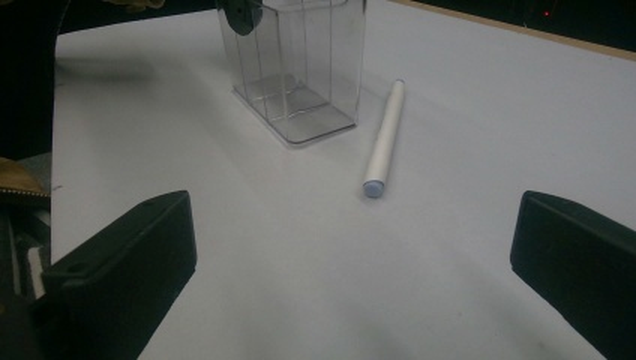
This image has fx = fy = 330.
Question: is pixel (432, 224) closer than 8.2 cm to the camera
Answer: nope

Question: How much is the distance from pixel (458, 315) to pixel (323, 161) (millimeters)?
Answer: Approximately 122 mm.

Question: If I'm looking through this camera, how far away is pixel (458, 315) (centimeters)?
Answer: About 13.2 cm.

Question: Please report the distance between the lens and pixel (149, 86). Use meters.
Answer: Somewhere near 0.326 m.

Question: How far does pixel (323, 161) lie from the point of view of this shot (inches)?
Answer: It's roughly 8.6 in from the lens.

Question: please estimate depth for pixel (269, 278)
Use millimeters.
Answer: 149 mm.

